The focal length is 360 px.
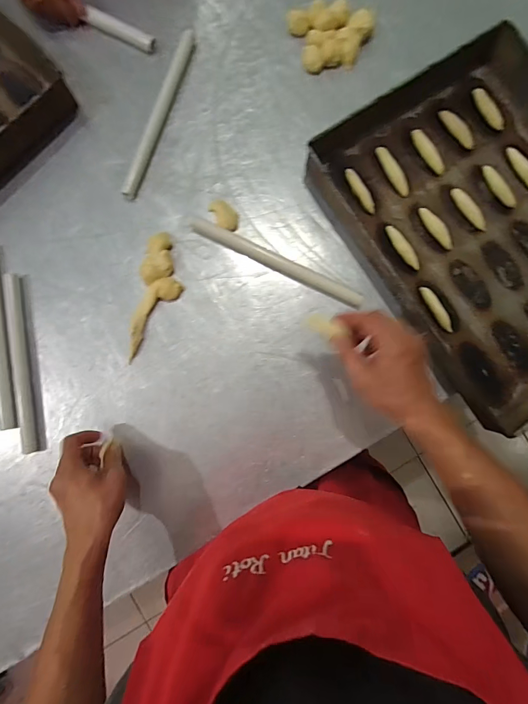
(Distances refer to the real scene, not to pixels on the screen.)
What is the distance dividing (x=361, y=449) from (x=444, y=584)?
311 mm

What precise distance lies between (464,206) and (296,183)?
0.880ft

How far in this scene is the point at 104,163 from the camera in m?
0.572

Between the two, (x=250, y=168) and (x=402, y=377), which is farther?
(x=250, y=168)

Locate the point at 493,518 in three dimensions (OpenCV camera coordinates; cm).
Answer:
(22.9, 16.6, 36.1)

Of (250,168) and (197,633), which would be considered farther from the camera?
(250,168)

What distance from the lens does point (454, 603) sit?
225 millimetres

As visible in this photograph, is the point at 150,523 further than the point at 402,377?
Yes

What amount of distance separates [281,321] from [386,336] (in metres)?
0.210

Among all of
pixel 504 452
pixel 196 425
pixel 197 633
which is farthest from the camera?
pixel 504 452

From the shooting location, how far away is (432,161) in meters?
0.573

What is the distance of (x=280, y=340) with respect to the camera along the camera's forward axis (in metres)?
0.569

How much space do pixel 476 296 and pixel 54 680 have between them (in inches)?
27.82

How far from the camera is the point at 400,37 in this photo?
0.593m

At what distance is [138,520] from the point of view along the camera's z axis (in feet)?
1.804

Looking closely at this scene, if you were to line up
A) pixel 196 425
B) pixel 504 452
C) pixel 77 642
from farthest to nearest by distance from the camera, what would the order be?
pixel 504 452
pixel 196 425
pixel 77 642

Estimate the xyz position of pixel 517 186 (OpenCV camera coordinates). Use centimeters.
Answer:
(40.1, -26.3, 57.4)

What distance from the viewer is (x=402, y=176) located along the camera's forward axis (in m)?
0.571

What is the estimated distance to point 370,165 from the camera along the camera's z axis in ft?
1.885

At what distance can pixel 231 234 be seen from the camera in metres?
0.566

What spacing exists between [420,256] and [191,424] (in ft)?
1.450

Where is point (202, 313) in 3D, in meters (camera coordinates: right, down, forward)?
(-0.096, -0.061, 0.568)

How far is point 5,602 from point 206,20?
94.0 centimetres
